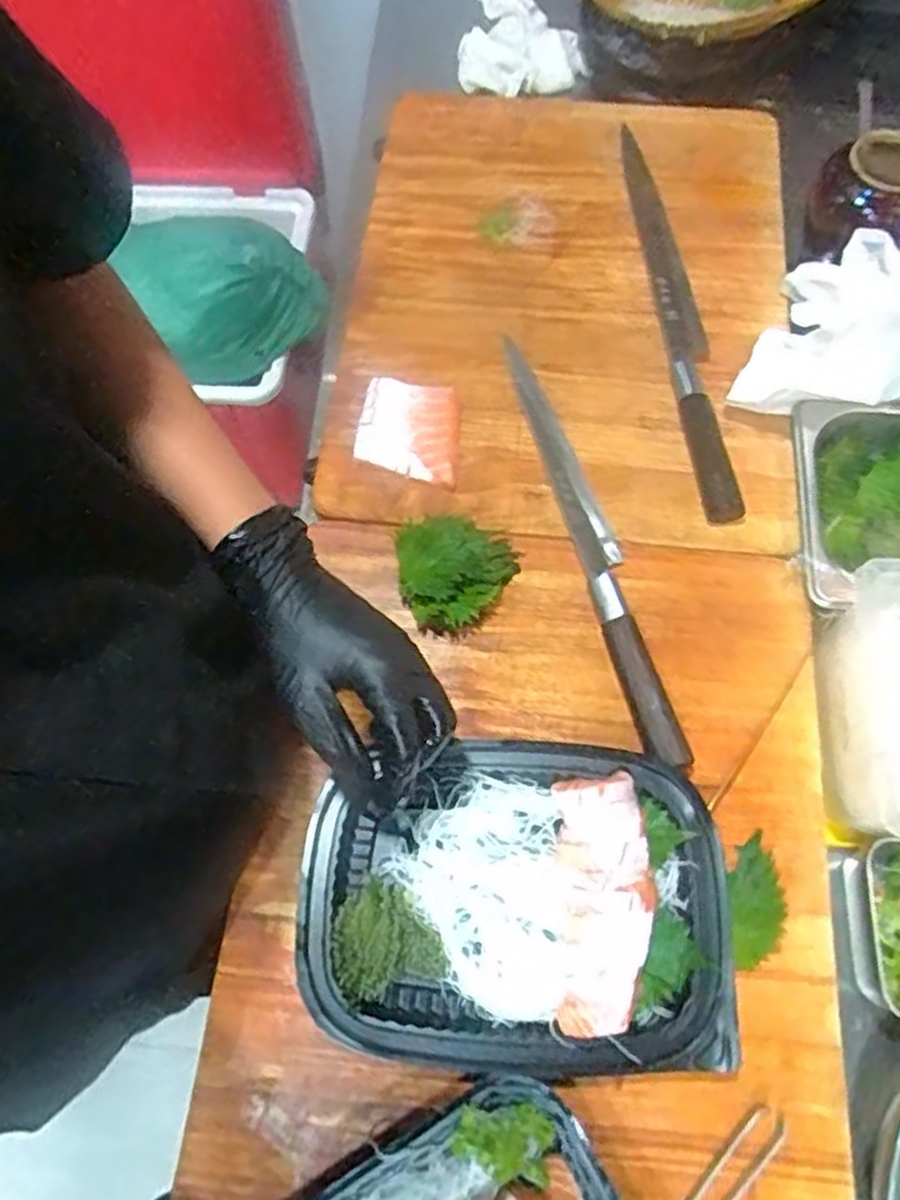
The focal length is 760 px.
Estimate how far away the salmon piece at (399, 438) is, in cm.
61.1
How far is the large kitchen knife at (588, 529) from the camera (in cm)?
56.8
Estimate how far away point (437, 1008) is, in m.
0.446
